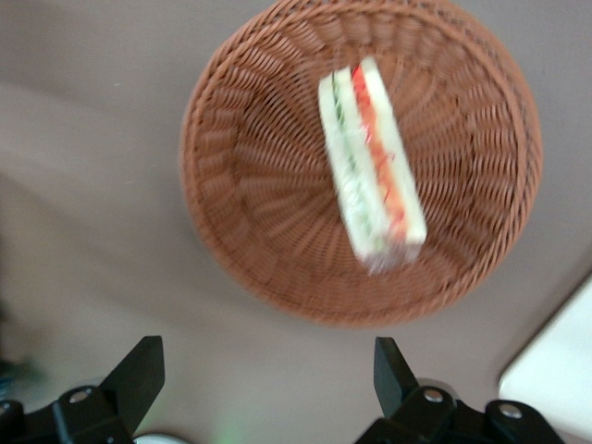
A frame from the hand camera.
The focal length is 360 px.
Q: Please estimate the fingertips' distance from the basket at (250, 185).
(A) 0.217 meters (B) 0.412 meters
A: (A) 0.217 meters
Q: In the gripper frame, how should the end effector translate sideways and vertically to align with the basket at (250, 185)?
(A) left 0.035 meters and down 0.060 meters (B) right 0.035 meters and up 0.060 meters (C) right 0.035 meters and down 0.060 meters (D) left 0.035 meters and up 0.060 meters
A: (D) left 0.035 meters and up 0.060 meters
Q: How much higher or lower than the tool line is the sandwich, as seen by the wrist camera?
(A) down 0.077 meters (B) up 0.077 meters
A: (B) up 0.077 meters
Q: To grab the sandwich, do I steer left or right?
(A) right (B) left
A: (A) right
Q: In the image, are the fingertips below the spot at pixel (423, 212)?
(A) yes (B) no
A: (A) yes
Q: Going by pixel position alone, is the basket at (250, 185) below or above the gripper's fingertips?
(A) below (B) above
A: (B) above
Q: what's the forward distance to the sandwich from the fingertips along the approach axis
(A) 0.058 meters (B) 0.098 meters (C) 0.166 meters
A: (B) 0.098 meters
